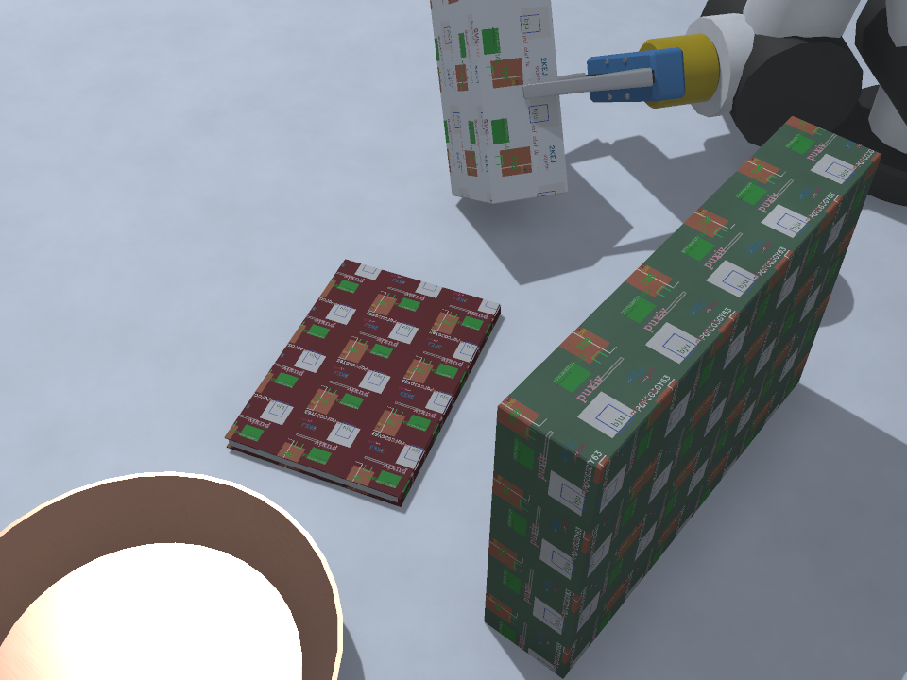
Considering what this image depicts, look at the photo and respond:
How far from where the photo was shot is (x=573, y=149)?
101.9 cm

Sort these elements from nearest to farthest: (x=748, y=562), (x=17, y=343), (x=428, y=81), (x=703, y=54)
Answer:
1. (x=748, y=562)
2. (x=17, y=343)
3. (x=703, y=54)
4. (x=428, y=81)

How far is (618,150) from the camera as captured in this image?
3.342 feet

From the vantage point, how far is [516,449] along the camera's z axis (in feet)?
1.82

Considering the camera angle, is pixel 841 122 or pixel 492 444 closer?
pixel 492 444

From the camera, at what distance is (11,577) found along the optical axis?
69.0 centimetres

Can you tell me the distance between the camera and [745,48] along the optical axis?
3.015ft

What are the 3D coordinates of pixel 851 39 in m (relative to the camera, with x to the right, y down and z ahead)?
(0.406, -0.307, 1.146)

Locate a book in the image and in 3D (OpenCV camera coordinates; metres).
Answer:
(367, 382), at (-0.063, 0.030, 0.815)

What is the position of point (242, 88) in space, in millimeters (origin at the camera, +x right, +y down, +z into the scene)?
(-202, -241, 1078)

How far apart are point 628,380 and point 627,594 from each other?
0.21m

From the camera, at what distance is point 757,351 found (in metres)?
0.66

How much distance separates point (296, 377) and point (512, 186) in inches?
8.78

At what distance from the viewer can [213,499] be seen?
71.7 cm

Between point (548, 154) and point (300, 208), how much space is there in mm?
224

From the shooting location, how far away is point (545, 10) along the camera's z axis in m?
0.85

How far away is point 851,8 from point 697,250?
0.39 metres

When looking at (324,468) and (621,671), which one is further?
(324,468)
